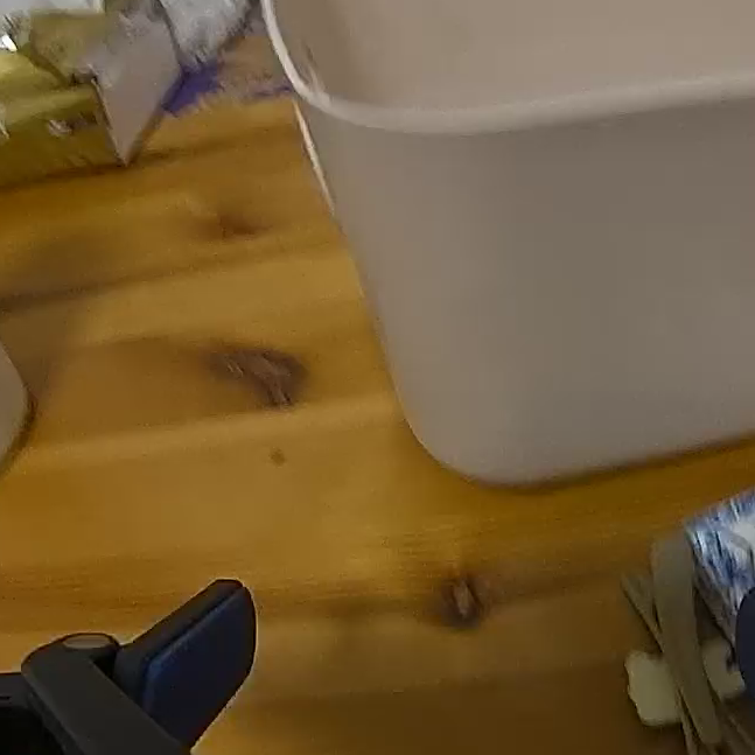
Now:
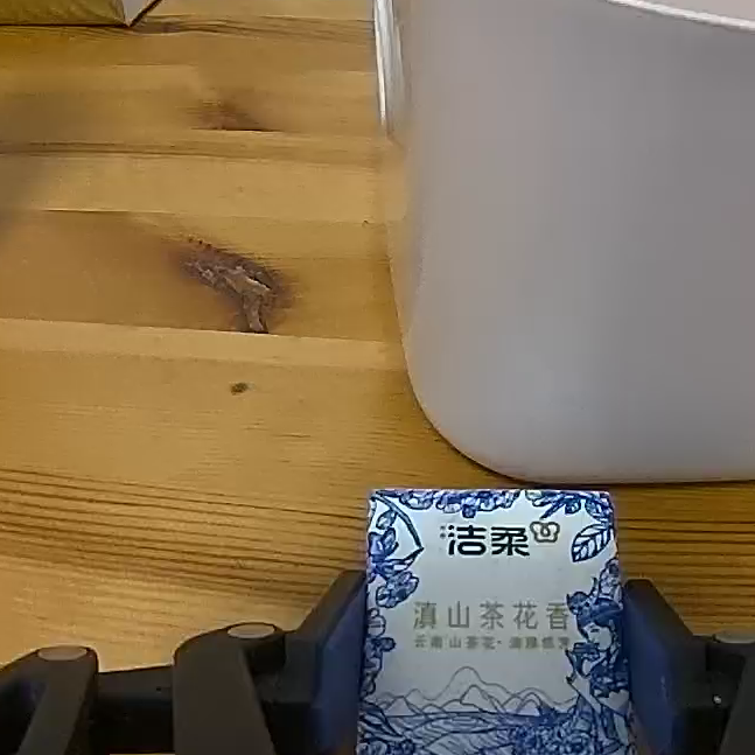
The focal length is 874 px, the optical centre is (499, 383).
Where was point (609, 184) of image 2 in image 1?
[487, 245]
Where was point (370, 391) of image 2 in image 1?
[385, 437]
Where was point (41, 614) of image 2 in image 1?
hidden
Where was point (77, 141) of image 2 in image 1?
[104, 279]
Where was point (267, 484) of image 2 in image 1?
[313, 529]
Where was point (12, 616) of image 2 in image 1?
hidden
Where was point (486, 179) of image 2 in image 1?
[402, 260]
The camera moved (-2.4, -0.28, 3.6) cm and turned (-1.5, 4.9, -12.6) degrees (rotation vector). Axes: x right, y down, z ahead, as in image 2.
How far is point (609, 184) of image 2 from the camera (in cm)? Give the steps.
Same point in image 1: (487, 245)
Lens distortion: small
Without the rotation = (487, 245) rotated by (1.5, -4.9, 12.6) degrees = (446, 214)
Parallax in x = 446 − 609 = -163 px
Pixels from centre = 446 − 499 = -53 px
Depth = (focal length × move right − pixels from centre × move ahead) / parallax = (874 × (-2.4) − (-53) × 3.6) / (-163) = (-2097.6 − (-190.8)) / (-163) = -1906.8 / (-163) = 11.7 cm
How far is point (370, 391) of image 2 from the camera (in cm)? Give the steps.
Same point in image 1: (385, 437)
Lens distortion: small
Without the rotation = (385, 437) rotated by (1.5, -4.9, 12.6) degrees = (302, 380)
Parallax in x = 302 − 370 = -68 px
Pixels from centre = 302 − 499 = -197 px
Depth = (focal length × move right − pixels from centre × move ahead) / parallax = (874 × (-2.4) − (-197) × 3.6) / (-68) = (-2097.6 − (-709.2)) / (-68) = -1388.4 / (-68) = 20.4 cm
